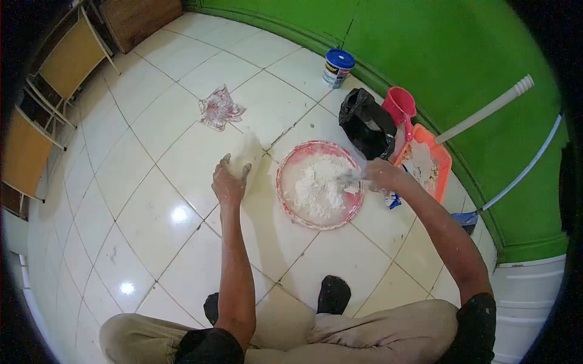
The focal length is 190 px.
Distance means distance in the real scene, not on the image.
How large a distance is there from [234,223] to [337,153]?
1.364ft

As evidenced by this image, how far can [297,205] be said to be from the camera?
565 millimetres

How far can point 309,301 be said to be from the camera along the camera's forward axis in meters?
0.503

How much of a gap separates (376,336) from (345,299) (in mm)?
280

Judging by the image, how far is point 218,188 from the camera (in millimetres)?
438

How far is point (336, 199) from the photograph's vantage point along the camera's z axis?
0.575m

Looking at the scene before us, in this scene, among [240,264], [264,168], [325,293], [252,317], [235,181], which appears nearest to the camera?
[252,317]

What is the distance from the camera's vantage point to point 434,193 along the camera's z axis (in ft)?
2.085

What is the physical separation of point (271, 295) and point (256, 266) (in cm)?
10.3

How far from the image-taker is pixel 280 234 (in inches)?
21.68

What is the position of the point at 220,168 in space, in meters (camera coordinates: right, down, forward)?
(-0.173, -0.053, 0.449)

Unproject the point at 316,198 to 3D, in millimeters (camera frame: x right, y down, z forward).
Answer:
(83, 28, 571)

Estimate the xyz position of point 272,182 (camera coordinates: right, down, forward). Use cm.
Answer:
(-5.2, -2.2, 58.3)

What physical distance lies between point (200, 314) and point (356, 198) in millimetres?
653

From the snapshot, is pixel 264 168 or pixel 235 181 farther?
pixel 264 168

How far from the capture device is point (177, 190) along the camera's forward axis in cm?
54.5

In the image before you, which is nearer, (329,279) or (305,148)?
(329,279)

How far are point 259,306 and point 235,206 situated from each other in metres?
0.329

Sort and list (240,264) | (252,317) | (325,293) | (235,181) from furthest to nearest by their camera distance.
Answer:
(325,293), (235,181), (240,264), (252,317)

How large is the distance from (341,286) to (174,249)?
1.765 ft

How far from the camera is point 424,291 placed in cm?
54.8

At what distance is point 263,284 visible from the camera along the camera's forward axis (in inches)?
20.10
